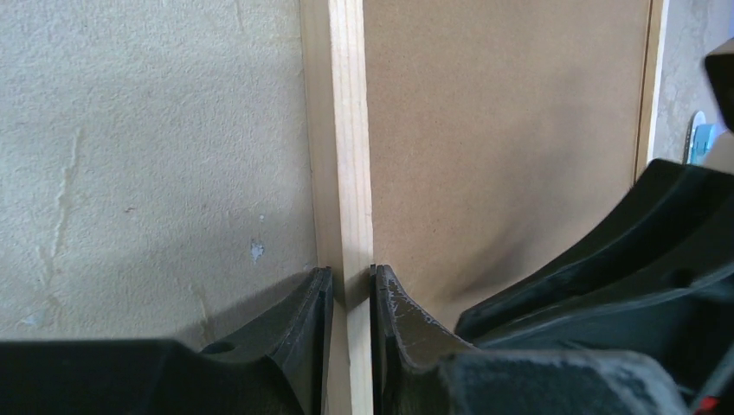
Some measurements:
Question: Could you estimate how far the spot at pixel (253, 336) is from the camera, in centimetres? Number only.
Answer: 7.9

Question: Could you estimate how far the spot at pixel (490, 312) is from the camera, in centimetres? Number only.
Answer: 16.3

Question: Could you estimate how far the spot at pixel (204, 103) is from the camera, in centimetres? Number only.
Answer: 12.2

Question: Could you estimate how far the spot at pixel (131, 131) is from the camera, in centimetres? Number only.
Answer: 11.0

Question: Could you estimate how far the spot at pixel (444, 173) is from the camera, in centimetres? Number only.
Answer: 18.6

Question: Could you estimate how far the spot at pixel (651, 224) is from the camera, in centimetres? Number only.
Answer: 15.5

